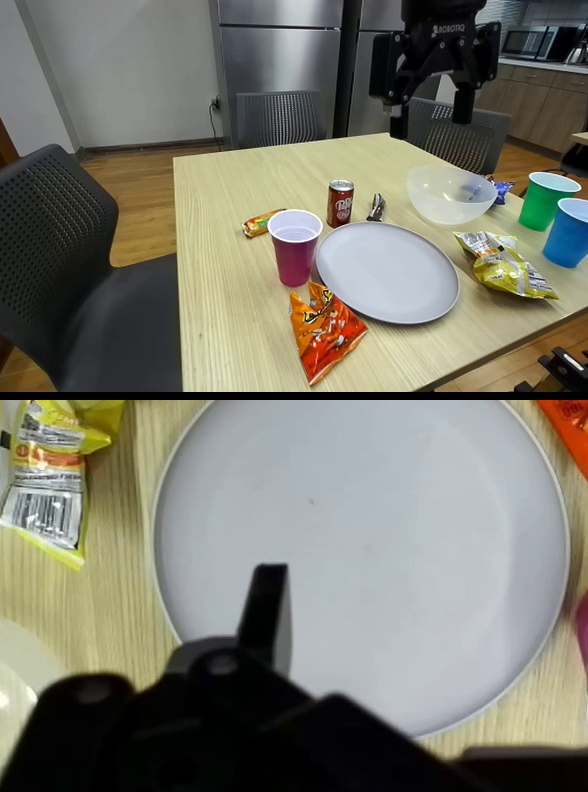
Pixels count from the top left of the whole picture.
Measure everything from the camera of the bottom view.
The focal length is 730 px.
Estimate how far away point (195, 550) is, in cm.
48.1
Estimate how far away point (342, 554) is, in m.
0.475
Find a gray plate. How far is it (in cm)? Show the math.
Position in the image: (358, 495)
Edge pixels: (173, 447), (562, 602)
Apparent span = √((562 − 173)² + (602 − 447)²) = 419 px
Physical span ≈ 26.4 cm
Depth = focal length × physical span / apparent span = 730 × 26.4 / 419 = 46.0 cm
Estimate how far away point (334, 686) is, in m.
0.495
